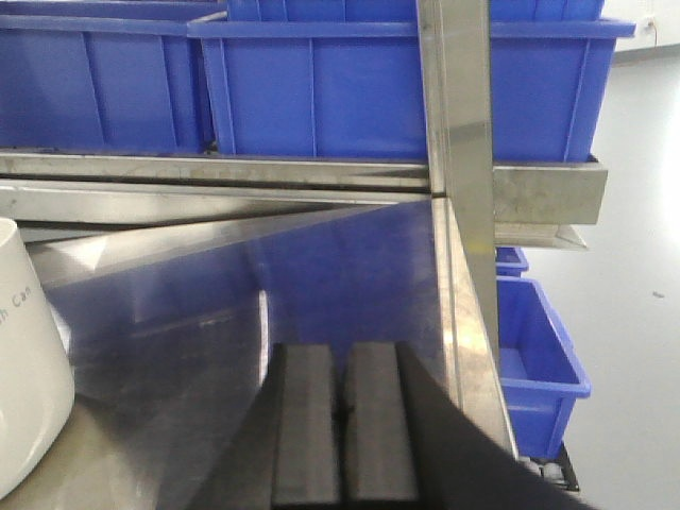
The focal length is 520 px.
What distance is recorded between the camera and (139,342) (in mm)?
375

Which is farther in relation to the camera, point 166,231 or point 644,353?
point 644,353

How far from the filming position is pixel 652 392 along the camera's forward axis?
4.397 feet

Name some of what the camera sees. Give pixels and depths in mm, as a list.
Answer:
- white bin (27,367): 287 mm

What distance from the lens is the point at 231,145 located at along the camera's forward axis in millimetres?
631

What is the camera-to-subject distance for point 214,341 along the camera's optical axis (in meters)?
0.363

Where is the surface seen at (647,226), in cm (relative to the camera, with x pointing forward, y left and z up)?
(209.0, -120.1, 4.8)

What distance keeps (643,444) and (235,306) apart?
118.6 cm

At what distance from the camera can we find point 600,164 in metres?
0.587

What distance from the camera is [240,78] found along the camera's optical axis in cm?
58.1

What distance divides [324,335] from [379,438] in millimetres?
276

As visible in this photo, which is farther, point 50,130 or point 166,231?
point 50,130

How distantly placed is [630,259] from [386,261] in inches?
69.04

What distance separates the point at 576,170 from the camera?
586mm

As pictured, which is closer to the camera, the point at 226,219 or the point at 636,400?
the point at 226,219

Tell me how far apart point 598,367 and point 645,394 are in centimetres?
13.3

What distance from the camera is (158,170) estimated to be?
2.022 ft

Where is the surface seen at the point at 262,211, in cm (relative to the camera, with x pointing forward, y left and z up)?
(60.8, 9.0, 3.1)
